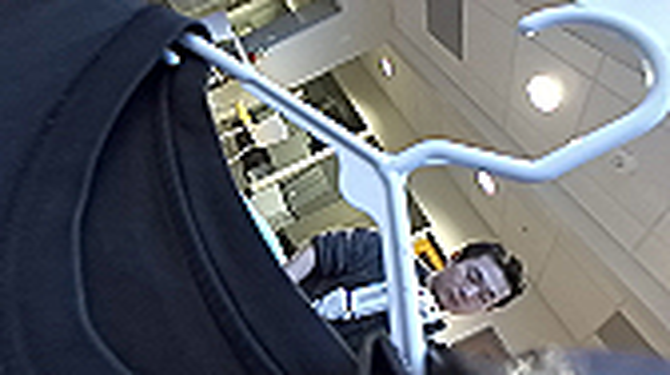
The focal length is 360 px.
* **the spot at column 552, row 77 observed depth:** 221 centimetres.
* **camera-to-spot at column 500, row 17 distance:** 246 centimetres.
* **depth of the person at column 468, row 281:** 113 centimetres.
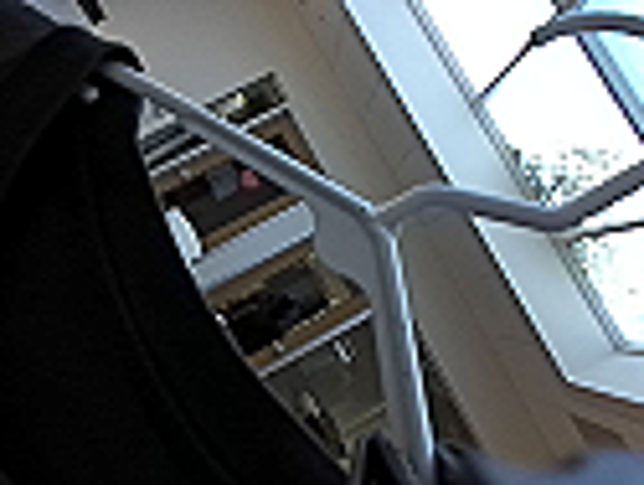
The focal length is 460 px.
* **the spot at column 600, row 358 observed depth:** 363 centimetres.
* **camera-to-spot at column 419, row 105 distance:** 365 centimetres.
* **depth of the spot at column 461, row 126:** 367 centimetres.
